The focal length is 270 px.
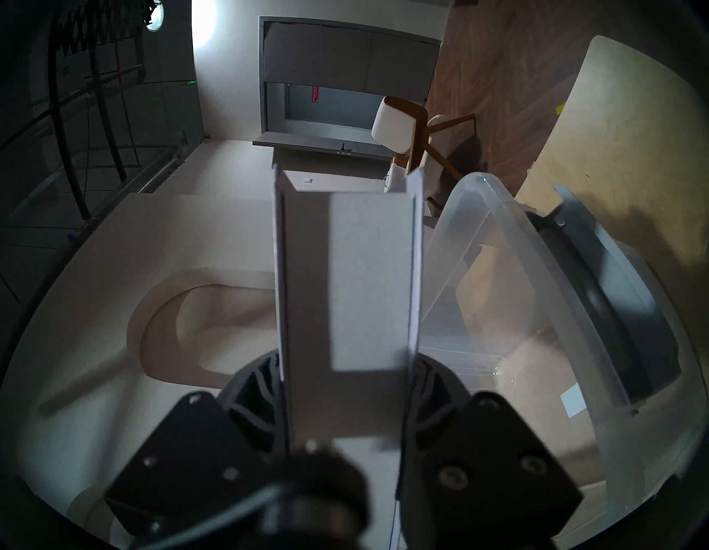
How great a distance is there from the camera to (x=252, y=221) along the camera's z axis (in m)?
2.14

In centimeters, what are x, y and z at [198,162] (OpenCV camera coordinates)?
(-190.5, -139.1, 317.6)

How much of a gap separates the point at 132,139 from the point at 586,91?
560.7 cm

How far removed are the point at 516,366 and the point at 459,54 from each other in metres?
3.08

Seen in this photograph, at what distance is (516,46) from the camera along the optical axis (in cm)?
144.3

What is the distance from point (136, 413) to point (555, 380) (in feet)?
5.14

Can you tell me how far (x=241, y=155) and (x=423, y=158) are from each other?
251.8cm

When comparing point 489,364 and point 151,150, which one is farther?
point 151,150

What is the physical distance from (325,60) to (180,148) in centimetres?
211.7

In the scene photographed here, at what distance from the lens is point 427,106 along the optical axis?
10.315ft

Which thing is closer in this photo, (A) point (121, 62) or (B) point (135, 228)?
(B) point (135, 228)

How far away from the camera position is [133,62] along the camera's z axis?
317.6 cm

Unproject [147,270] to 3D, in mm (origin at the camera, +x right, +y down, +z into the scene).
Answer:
(-1353, -22, 1665)

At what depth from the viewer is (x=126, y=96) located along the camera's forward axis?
3.36 metres

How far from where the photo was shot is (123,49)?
2857 millimetres

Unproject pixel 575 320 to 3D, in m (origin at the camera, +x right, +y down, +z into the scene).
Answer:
(0.104, 0.022, 0.110)

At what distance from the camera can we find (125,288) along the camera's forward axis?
60.54 inches

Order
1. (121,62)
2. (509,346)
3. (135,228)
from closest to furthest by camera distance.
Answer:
(509,346)
(135,228)
(121,62)

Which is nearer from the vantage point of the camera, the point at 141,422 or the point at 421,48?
the point at 141,422

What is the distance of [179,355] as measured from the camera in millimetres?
1503

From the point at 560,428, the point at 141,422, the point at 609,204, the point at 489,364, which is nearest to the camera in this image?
the point at 609,204

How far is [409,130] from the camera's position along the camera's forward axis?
2180 millimetres

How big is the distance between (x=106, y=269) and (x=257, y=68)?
2.84 metres
